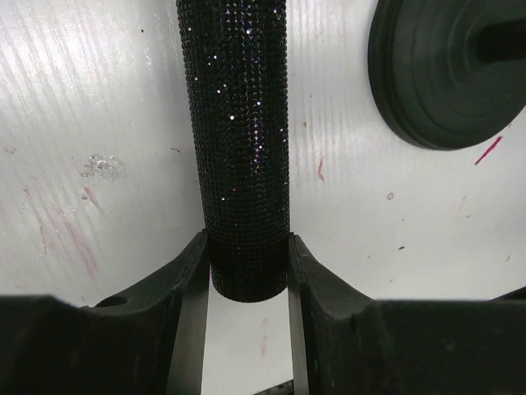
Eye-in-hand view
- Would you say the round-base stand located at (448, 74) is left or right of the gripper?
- right
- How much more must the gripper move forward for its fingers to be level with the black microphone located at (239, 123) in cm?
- 1.3 centimeters
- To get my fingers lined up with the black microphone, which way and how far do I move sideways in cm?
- left 0.3 centimeters
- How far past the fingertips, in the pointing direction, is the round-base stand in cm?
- 7.6 centimeters
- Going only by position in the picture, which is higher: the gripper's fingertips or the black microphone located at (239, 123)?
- the black microphone located at (239, 123)
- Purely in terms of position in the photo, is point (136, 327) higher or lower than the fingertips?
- lower
